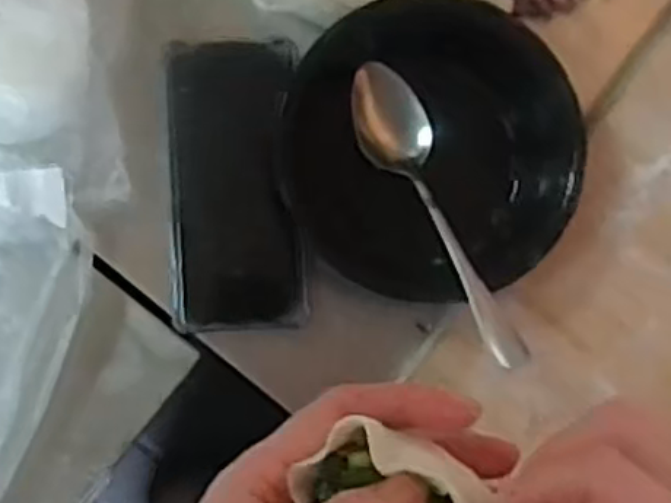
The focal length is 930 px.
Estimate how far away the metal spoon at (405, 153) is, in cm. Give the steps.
Edge pixels: (361, 67), (513, 369)
Actual size parallel to the image plane ~ 18.8 cm
Size in the image = sqrt((513 - 361)**2 + (369 - 67)**2) = 338 px
Distance = focal length * actual size / size in the image = 930 * 18.8 / 338 = 51.7 cm
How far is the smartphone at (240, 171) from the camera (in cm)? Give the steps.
Edge pixels: (230, 41), (242, 331)
Actual size parallel to the image plane ~ 16.7 cm
Size in the image = sqrt((242 - 230)**2 + (331 - 41)**2) = 290 px
Distance = focal length * actual size / size in the image = 930 * 16.7 / 290 = 53.6 cm
